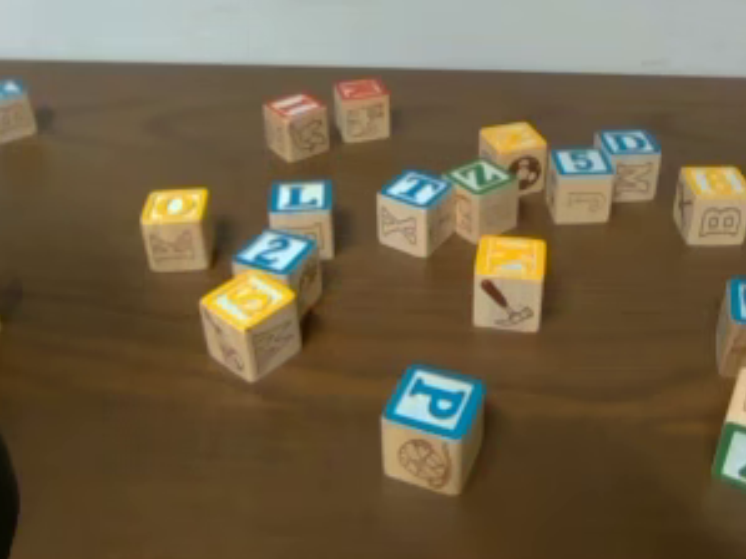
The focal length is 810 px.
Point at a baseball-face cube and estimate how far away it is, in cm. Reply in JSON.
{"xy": [248, 308], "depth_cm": 33.2}
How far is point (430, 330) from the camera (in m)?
0.366
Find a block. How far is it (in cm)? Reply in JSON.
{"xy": [435, 405], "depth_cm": 28.5}
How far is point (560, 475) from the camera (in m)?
0.297
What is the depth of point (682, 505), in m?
0.285
